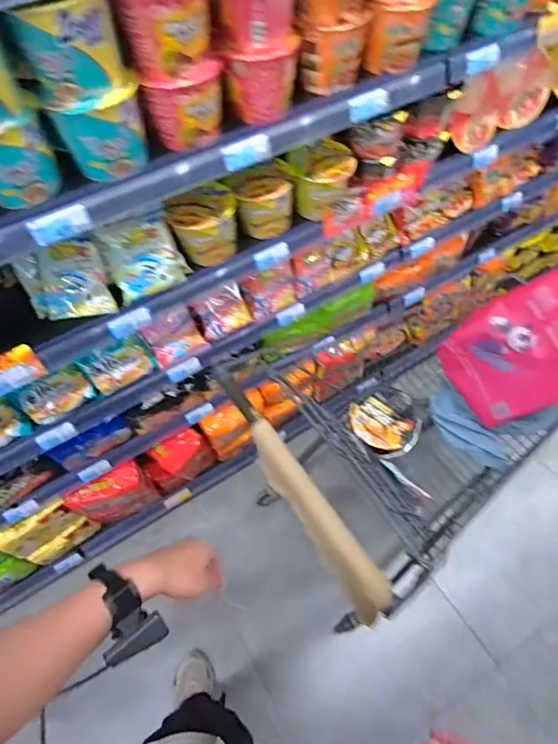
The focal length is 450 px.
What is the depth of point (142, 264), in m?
0.815
